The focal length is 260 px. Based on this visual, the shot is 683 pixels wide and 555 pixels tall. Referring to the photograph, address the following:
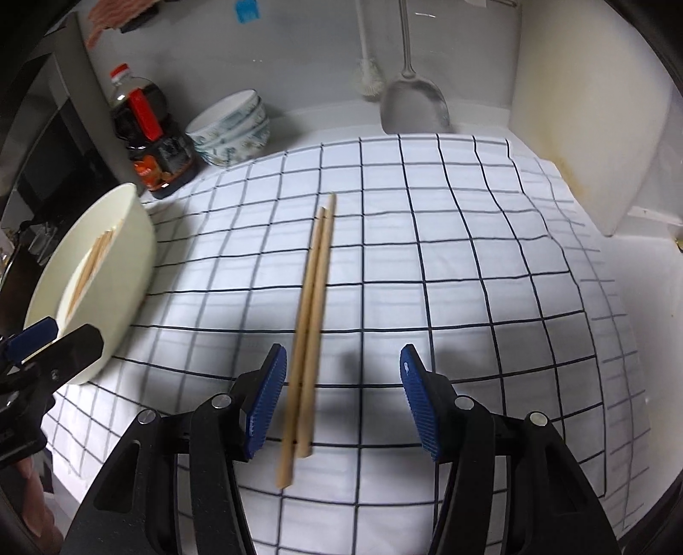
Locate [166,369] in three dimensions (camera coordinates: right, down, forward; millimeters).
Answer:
(-153, 68, 184)

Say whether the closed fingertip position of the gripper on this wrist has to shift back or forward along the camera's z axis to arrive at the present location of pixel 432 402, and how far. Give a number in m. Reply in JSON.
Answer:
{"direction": "back", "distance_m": 0.051}

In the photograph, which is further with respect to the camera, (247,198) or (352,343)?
(247,198)

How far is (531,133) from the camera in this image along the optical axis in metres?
0.274

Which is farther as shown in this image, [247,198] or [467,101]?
[467,101]

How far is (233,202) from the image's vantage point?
0.944 feet

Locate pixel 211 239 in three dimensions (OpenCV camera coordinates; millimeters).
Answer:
(-144, -57, 261)

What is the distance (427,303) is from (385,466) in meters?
0.117

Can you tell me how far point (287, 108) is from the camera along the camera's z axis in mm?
350

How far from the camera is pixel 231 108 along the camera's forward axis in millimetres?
297

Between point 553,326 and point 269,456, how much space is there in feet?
0.735

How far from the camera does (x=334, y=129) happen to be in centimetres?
37.2

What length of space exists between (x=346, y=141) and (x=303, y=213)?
0.117 meters

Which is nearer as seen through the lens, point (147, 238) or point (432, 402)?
point (432, 402)

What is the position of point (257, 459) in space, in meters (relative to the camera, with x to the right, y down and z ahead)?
(-0.056, 0.110, 0.140)

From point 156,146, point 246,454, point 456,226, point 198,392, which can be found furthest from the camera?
point 156,146

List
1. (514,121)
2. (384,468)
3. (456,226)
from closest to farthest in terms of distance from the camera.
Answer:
1. (384,468)
2. (456,226)
3. (514,121)

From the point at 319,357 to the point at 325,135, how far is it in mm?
351

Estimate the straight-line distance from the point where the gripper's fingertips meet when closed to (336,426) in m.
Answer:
0.052

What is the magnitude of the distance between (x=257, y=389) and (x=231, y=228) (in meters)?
0.228

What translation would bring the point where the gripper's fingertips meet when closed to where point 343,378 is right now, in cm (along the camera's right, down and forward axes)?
(-0.1, 2.0, 3.6)

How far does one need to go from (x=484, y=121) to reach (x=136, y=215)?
20.92 inches

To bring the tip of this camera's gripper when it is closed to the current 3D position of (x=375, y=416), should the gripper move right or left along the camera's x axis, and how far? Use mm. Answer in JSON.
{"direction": "right", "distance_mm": 19}

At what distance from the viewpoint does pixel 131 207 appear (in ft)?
0.655

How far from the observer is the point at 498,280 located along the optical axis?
18.4 centimetres

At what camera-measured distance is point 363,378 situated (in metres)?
0.164

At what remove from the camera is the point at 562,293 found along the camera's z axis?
0.535 ft
